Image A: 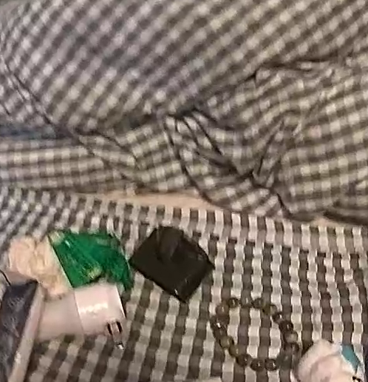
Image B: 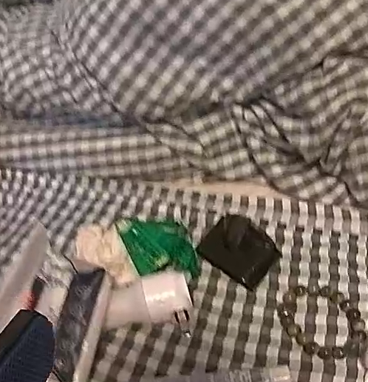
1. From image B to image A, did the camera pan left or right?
right
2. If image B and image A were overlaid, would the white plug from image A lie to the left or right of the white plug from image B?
left
